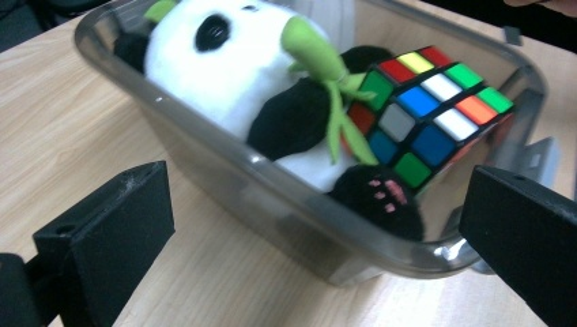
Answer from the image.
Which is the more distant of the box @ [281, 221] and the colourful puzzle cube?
The box.
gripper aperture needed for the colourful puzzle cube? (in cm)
About 6.5 cm.
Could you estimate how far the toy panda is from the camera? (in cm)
About 16.1 cm.
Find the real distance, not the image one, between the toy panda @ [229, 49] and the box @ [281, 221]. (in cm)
About 10.0 cm.
